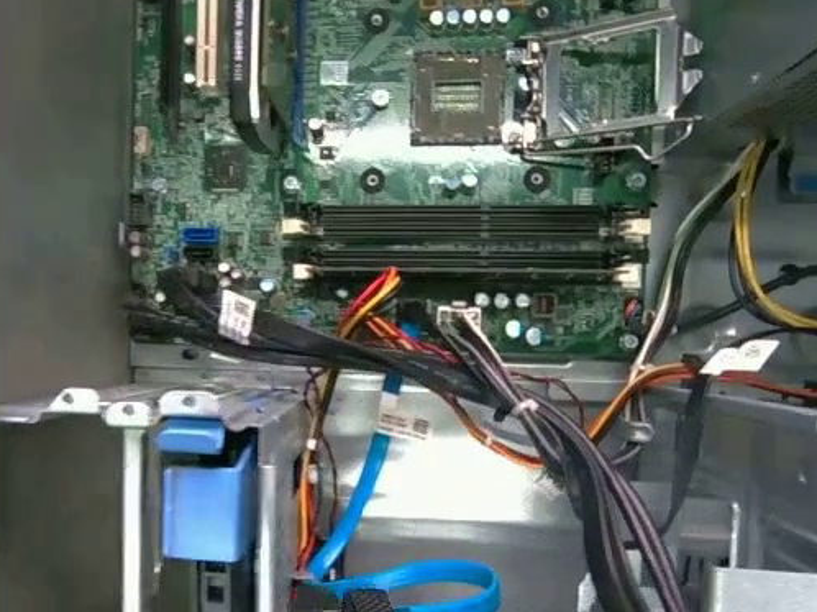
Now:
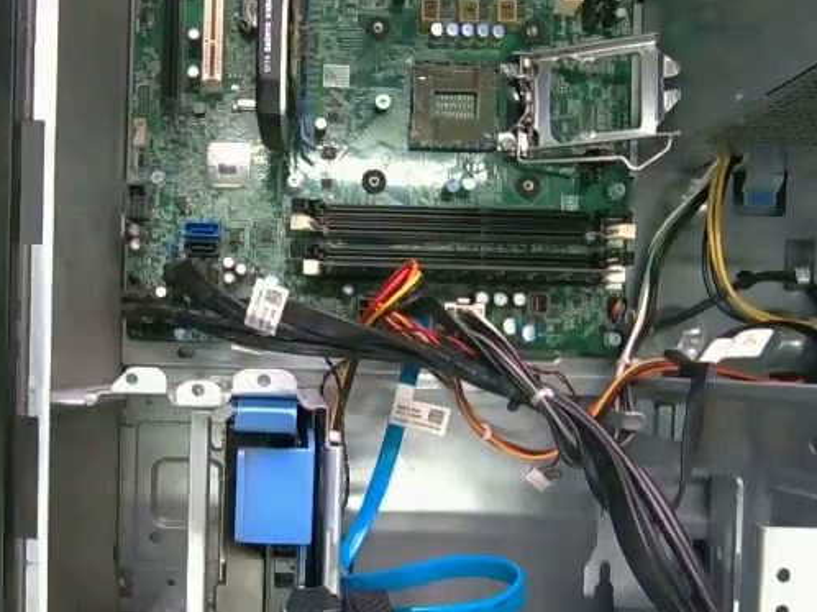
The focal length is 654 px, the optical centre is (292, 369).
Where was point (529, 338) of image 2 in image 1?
[534, 342]
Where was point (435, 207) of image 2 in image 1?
[434, 205]
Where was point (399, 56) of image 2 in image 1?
[399, 48]
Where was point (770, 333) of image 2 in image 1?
[775, 346]
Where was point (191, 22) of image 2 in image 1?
[187, 28]
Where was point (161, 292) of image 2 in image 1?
[161, 298]
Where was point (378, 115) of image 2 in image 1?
[377, 112]
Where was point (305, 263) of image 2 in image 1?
[296, 267]
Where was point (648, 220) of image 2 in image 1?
[674, 212]
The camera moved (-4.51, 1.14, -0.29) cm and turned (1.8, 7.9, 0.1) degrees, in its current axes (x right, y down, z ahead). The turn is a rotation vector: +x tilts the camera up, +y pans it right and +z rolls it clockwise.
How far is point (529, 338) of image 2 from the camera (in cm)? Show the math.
Same point in image 1: (534, 342)
Lens distortion: small
With the camera's turn undone = (534, 342) rotated by (-1.8, -7.9, -0.1) degrees = (436, 363)
Parallax in x = 436 - 529 = -93 px
Pixels from centre = 436 - 292 = 144 px
Depth = (focal length * move right - pixels from centre * move ahead) / parallax = (654 * (-4.51) - 144 * (-0.29)) / (-93) = (-2949.54 - (-41.76)) / (-93) = -2907.78 / (-93) = 31.3 cm
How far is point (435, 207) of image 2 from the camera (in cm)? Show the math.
Same point in image 1: (434, 205)
Lens distortion: small
With the camera's turn undone = (434, 205) rotated by (-1.8, -7.9, -0.1) degrees = (341, 230)
Parallax in x = 341 - 435 = -94 px
Pixels from centre = 341 - 292 = 49 px
Depth = (focal length * move right - pixels from centre * move ahead) / parallax = (654 * (-4.51) - 49 * (-0.29)) / (-94) = (-2949.54 - (-14.21)) / (-94) = -2935.33 / (-94) = 31.2 cm
